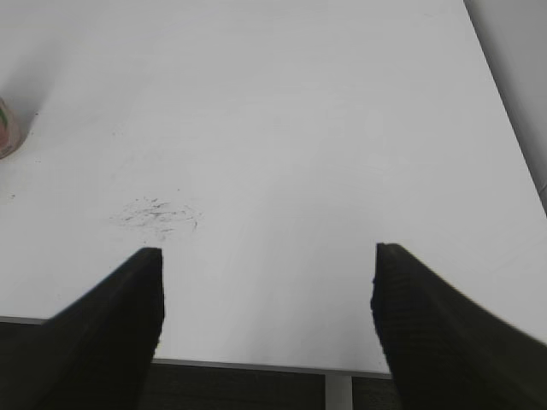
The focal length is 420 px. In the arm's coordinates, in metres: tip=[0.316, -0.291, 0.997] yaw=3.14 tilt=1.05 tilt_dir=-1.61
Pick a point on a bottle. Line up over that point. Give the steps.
Bottle: pixel (12, 138)
Spot straight below the gripper: (251, 406)
Offset right in the image ≈ -0.244 m
Offset up in the image ≈ 0.248 m
Image right, in the arm's axes = (cos(yaw), sin(yaw)) = (cos(3.14), sin(3.14)) = (-1.000, 0.002)
Image up, in the arm's axes = (-sin(yaw), cos(yaw)) = (-0.002, -1.000)
Move = offset right * image right + offset up * image up = -0.244 * (-1.000, 0.002) + 0.248 * (-0.002, -1.000) = (0.244, -0.248) m
New position = tip + move = (0.316, -0.291) + (0.244, -0.248) = (0.560, -0.539) m
Distance to move = sqrt(0.244^2 + (-0.248)^2) = 0.348 m
Lined up to begin with (within 0.02 m)? 0.348 >= 0.02, so no
